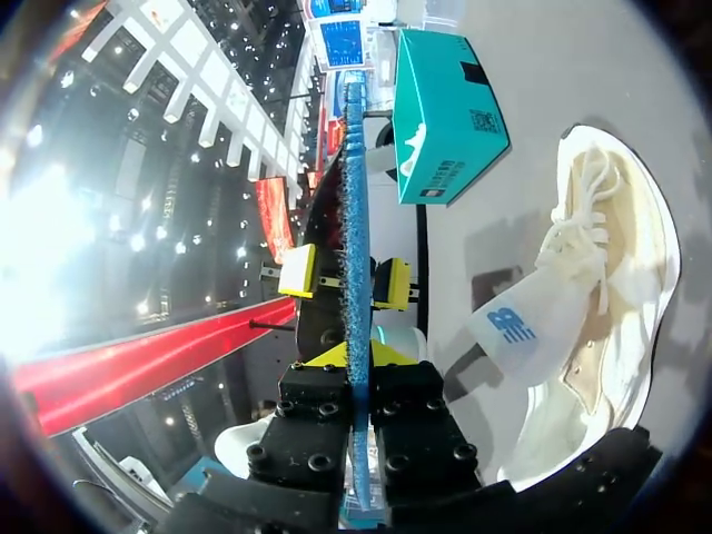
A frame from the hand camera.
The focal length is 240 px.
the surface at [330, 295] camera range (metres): 0.19
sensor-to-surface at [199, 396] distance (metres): 3.84
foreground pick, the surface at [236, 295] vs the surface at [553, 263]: surface at [553, 263]
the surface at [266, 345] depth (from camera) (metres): 5.86
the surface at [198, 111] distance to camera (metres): 3.59
